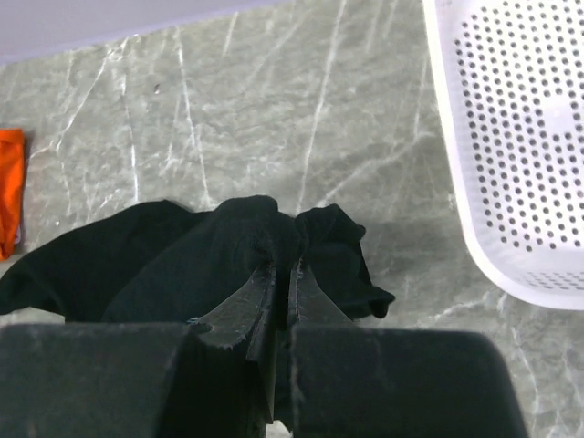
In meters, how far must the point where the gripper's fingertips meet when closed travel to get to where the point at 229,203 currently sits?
0.32

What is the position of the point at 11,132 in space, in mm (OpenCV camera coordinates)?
(-437, -129, 537)

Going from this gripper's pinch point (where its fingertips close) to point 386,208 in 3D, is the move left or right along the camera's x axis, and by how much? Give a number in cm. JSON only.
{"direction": "right", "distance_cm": 10.4}

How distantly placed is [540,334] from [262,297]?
375 mm

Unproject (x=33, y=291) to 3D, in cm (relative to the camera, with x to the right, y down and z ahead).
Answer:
(-37.6, 10.5, 50.0)

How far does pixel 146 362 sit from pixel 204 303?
1.396 feet

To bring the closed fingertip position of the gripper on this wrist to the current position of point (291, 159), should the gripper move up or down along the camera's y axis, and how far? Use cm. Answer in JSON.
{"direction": "up", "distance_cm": 9.0}

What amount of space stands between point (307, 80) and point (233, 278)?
0.26 metres

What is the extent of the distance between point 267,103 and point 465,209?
0.28 meters

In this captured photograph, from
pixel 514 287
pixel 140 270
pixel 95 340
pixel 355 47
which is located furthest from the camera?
pixel 140 270

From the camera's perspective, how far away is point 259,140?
456 millimetres

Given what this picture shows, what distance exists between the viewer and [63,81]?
0.56 m

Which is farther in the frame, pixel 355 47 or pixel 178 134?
pixel 178 134

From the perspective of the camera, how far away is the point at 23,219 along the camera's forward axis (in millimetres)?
559

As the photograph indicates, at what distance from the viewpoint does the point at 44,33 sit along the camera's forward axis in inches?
20.81

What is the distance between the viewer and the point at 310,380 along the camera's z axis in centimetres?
3.1

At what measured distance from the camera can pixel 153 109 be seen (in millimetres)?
505

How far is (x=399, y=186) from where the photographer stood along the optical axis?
405 mm

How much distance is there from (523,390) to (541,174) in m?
0.22

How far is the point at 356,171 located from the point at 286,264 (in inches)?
12.12

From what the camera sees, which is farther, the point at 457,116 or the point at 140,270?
the point at 140,270

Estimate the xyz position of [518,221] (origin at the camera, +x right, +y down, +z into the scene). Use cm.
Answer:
(22.5, 0.4, 36.4)

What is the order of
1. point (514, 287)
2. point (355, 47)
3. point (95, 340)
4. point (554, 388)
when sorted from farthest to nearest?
point (355, 47), point (554, 388), point (514, 287), point (95, 340)

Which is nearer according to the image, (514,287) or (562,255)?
(514,287)

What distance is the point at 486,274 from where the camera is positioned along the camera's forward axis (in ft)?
0.97

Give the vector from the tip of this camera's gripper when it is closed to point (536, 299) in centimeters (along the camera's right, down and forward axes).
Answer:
(19.5, 4.7, 13.5)

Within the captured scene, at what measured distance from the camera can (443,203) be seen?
0.39 metres
